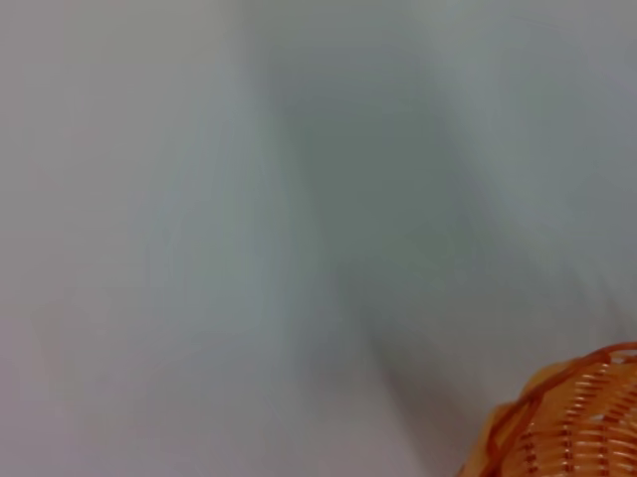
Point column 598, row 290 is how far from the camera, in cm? approximately 34.3 cm
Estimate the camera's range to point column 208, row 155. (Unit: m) approximately 0.280 m
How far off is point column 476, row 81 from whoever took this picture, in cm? approximately 35.5 cm
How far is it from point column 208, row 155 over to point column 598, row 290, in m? approximately 0.227 m
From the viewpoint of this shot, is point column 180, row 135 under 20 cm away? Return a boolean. false
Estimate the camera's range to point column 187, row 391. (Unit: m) approximately 0.247 m
